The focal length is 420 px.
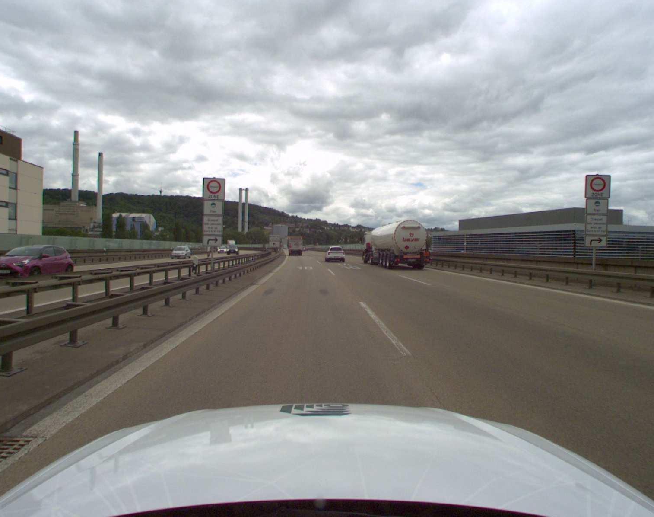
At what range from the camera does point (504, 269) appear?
839 inches

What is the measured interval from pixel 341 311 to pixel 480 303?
13.3 ft

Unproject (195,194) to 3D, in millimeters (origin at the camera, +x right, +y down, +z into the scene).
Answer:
(-5071, -2438, 15827)

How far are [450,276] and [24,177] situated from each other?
60.4 m

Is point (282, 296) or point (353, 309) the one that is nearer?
point (353, 309)

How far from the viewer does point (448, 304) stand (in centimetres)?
1146

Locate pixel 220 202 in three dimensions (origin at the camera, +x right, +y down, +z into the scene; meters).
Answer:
(-4.17, -2.17, 15.99)

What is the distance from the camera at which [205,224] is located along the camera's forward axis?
1590 cm

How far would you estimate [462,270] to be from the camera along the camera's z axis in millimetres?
26955

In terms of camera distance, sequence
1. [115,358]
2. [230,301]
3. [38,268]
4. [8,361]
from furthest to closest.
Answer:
[38,268] → [230,301] → [115,358] → [8,361]

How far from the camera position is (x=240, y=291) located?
49.6 feet

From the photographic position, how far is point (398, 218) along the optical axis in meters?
27.7

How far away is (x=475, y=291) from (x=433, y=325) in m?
7.16

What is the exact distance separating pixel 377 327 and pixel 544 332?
296 cm

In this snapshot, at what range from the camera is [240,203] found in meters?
16.1

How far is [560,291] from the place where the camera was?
14.7 m

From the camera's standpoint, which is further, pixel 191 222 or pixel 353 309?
pixel 191 222

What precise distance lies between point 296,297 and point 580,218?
1098 centimetres

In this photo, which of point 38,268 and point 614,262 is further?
point 38,268

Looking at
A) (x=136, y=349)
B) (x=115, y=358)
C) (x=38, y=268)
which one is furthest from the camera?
(x=38, y=268)

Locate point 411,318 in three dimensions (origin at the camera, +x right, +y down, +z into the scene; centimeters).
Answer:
(180, 127, 916)

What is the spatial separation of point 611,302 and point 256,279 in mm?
14122

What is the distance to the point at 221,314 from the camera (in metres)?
9.75
